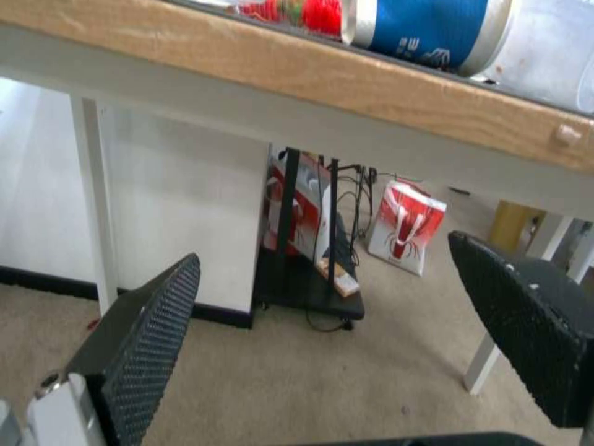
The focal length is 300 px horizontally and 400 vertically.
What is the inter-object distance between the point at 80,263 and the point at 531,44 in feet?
3.79

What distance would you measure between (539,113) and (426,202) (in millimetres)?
1388

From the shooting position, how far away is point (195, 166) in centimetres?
84.7

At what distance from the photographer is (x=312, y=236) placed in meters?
1.16

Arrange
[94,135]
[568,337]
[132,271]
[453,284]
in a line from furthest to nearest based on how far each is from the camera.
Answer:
[453,284] > [132,271] > [94,135] > [568,337]

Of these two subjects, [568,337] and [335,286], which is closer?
[568,337]

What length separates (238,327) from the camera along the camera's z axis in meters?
1.04

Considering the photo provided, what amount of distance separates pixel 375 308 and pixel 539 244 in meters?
0.60

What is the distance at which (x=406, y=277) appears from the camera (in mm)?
1509

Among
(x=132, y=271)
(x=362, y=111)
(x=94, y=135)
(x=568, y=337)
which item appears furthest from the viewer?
(x=132, y=271)

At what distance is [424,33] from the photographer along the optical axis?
219 millimetres

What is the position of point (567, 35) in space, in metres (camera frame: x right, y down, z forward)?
(0.227, -0.123, 0.249)

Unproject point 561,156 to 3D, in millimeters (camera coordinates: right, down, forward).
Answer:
(145, -30, 163)

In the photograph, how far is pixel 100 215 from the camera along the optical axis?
0.80 m

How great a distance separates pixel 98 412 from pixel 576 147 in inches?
8.99

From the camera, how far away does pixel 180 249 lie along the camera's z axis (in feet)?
3.08

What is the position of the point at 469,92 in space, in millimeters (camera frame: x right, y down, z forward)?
(89, -53, 154)

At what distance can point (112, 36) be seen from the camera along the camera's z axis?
0.476 ft

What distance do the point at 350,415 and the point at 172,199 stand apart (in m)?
0.71

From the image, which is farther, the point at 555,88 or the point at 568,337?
the point at 555,88

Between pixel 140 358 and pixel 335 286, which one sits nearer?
pixel 140 358

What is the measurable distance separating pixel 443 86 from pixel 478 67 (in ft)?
0.38

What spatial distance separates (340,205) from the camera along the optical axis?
1945 millimetres
